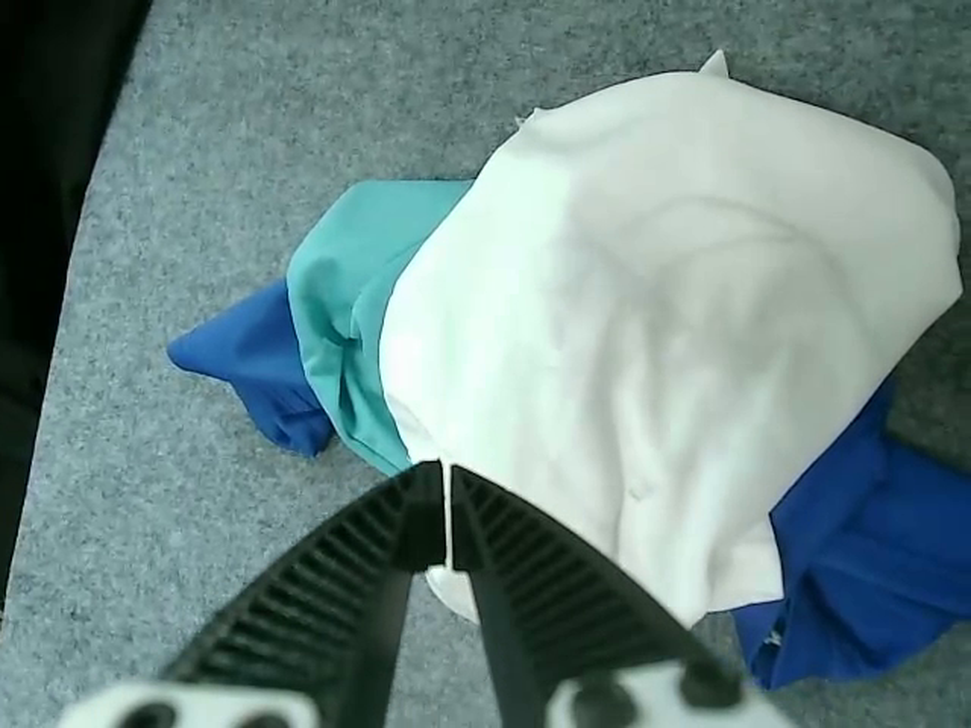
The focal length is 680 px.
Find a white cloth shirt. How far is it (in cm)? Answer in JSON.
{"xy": [678, 279], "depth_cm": 23.6}
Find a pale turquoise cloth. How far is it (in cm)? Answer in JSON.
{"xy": [345, 269], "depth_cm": 27.8}
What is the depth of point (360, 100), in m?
0.356
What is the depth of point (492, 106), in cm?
33.3
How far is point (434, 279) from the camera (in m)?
0.259
